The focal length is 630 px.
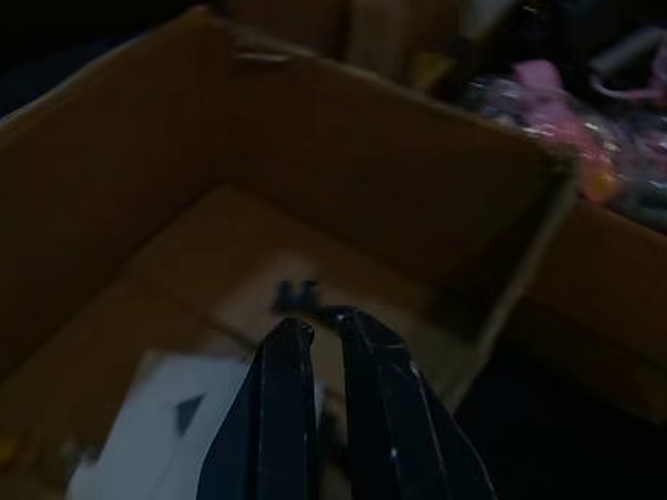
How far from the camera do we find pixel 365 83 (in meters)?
0.450

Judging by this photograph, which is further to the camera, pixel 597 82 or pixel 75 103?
pixel 597 82

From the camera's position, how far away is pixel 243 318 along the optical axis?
51.2 cm

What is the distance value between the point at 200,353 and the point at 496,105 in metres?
0.470

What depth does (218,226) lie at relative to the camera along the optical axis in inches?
22.50

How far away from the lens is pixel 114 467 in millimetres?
415

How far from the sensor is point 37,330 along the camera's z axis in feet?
1.540

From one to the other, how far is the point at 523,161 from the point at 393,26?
2.263 ft

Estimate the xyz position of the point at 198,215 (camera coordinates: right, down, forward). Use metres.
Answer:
(-0.126, -0.032, 0.577)

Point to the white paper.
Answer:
(146, 479)

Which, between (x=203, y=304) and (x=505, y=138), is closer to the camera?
(x=505, y=138)

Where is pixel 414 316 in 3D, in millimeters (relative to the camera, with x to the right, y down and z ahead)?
(66, 55, 522)

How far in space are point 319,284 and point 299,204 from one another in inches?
3.34

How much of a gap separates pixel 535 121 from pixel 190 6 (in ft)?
1.332

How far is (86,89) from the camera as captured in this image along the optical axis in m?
0.411

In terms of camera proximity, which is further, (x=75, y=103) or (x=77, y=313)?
(x=77, y=313)

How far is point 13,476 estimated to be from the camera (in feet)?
1.388

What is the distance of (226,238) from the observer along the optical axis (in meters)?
0.564
